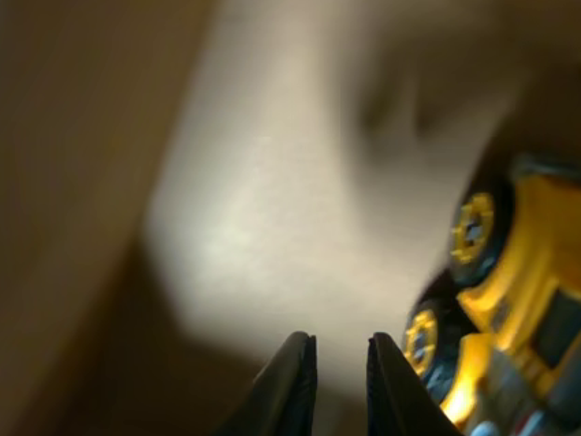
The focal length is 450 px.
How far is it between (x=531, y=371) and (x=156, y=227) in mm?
122

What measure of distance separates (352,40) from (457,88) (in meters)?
0.036

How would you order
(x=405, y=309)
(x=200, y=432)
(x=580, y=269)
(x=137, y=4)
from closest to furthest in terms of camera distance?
(x=580, y=269)
(x=137, y=4)
(x=405, y=309)
(x=200, y=432)

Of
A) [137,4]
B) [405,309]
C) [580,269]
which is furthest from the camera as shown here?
[405,309]

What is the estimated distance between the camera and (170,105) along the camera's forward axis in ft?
0.472

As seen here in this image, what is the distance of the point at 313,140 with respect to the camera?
14.2cm

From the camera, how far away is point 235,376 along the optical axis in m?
0.173

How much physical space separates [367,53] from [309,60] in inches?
0.69

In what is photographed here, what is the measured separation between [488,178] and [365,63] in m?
0.055

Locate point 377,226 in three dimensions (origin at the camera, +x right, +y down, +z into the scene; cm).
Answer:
(3.0, 0.3, 14.9)

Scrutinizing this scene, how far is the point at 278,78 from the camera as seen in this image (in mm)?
137

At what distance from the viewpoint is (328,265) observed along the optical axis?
0.155 meters

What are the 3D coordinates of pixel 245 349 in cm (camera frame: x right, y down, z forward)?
(-1.6, 4.9, 16.9)

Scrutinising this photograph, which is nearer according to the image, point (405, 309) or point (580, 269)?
point (580, 269)

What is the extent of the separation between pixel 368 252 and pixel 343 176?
0.028 metres

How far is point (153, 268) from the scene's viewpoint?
6.39 inches

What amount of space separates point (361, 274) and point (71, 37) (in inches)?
4.68

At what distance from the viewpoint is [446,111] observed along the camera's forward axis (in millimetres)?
135

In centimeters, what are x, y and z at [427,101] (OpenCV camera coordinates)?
(4.3, -3.7, 13.5)

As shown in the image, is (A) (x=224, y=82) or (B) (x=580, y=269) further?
(A) (x=224, y=82)

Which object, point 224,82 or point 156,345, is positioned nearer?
point 224,82

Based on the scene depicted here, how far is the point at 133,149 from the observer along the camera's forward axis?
0.149 meters

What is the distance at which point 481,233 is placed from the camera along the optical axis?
0.119 meters
